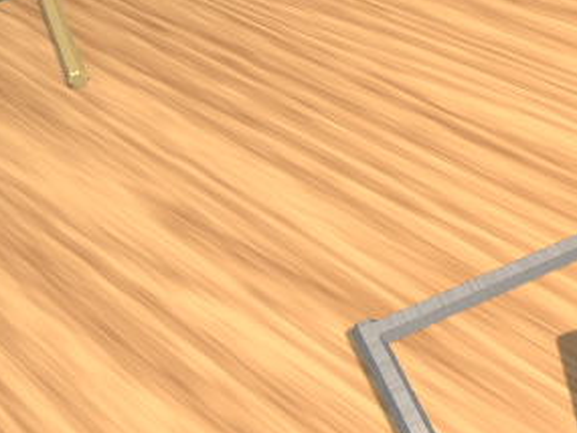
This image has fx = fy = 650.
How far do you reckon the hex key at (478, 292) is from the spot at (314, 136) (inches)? 2.6 in.
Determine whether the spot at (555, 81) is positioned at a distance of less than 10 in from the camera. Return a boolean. True
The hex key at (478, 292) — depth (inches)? 5.2 in.
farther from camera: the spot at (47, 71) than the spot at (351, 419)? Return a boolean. True
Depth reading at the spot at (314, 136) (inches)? 7.0 in.
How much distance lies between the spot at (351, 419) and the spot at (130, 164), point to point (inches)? 3.8 in.
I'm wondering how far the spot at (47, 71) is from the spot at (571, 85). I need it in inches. 6.1 in.
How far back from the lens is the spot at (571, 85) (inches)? 6.7 in.
